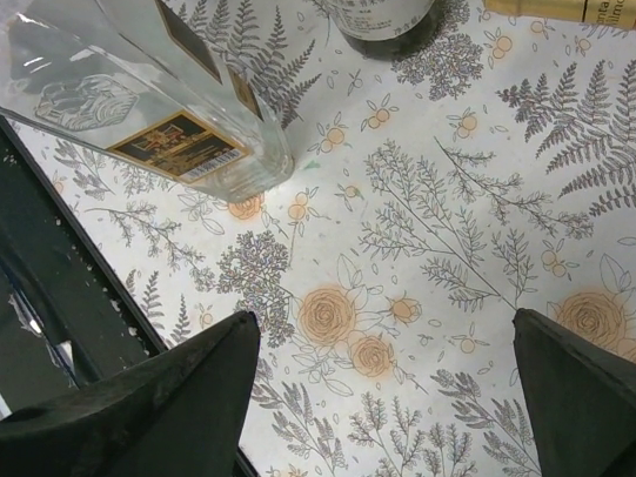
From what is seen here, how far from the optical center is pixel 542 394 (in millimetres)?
113

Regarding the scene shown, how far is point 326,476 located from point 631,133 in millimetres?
302

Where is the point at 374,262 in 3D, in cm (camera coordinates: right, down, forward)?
(4.0, 1.7, 34.7)

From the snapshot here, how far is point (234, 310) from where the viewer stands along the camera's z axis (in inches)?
14.84

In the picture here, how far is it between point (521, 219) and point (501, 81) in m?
0.10

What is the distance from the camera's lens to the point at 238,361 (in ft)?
0.43

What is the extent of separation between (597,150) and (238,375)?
11.10 inches

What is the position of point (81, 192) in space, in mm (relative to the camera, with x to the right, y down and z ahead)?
(-187, -36, 437)

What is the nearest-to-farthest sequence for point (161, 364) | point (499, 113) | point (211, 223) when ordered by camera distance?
point (161, 364) → point (499, 113) → point (211, 223)

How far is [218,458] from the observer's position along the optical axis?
116 mm

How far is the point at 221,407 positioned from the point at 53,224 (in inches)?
14.76

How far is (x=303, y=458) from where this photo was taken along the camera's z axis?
0.34 meters

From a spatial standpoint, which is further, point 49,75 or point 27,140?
point 27,140

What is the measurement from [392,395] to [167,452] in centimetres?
25.9

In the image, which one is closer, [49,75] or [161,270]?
[49,75]

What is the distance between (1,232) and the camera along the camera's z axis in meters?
0.46

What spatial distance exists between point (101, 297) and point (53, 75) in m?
0.24

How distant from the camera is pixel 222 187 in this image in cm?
34.9

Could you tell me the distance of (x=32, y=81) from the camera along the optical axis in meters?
0.20

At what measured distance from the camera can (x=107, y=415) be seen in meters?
0.08

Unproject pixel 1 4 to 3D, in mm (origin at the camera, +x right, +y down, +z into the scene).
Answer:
(-104, -78, 188)

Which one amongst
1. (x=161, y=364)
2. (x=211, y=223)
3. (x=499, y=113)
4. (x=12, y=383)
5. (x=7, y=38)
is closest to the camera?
(x=161, y=364)

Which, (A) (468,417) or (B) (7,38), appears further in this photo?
(A) (468,417)
